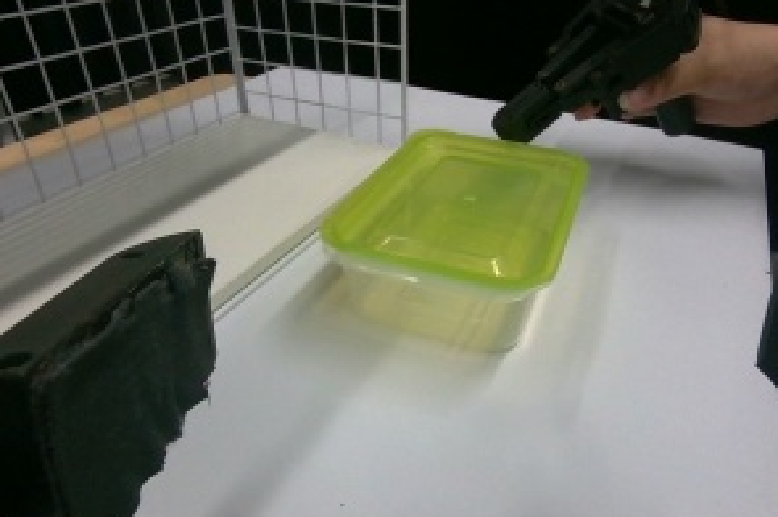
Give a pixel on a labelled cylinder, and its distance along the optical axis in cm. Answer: I can't find the labelled cylinder in this picture.
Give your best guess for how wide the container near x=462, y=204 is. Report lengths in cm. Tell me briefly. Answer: For the container near x=462, y=204, the width is 11.5cm.
